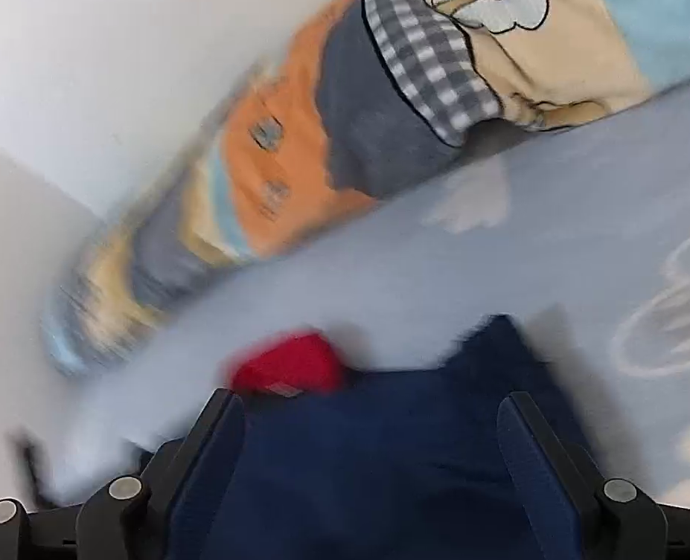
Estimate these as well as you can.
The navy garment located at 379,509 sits 9.9 in from the camera.
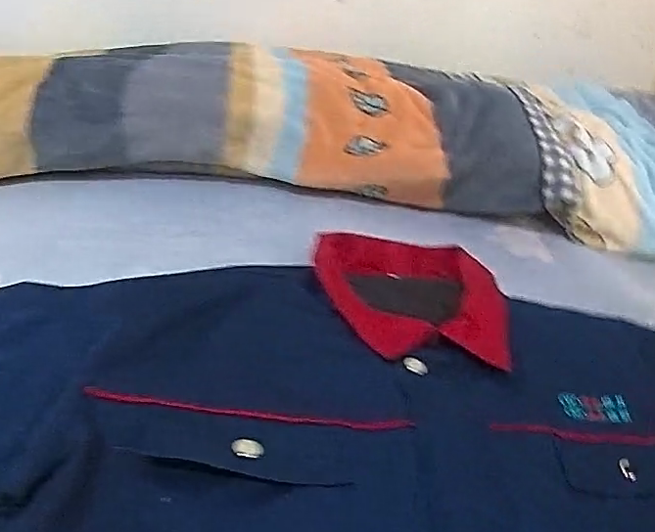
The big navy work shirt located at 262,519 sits 11.6 in from the camera.
